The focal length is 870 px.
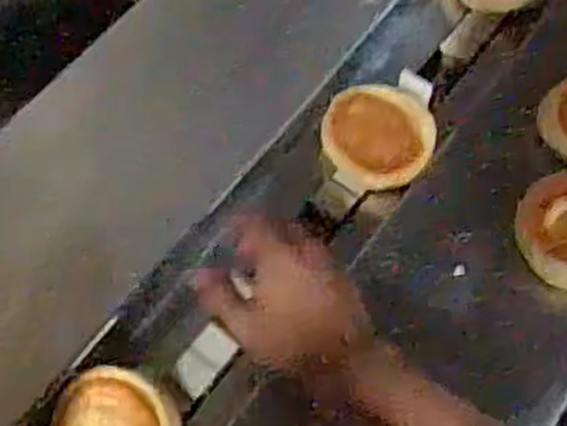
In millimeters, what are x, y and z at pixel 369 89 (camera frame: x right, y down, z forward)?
(66, -95, 662)

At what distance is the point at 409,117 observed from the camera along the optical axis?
25.26 inches

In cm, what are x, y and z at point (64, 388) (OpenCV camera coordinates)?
(-13.9, 11.2, 56.7)

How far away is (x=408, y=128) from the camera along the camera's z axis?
0.641m

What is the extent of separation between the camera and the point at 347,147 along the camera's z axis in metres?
0.660

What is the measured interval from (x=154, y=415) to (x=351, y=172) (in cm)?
23.1

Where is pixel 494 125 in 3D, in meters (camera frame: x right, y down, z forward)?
(0.163, -0.067, 0.663)

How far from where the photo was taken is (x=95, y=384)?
56.1cm

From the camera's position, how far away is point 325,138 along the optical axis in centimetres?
66.8

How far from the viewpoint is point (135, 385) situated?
0.558m

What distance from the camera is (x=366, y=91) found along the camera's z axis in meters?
0.657

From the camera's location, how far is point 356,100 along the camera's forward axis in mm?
659

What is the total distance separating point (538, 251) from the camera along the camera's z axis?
1.886 ft
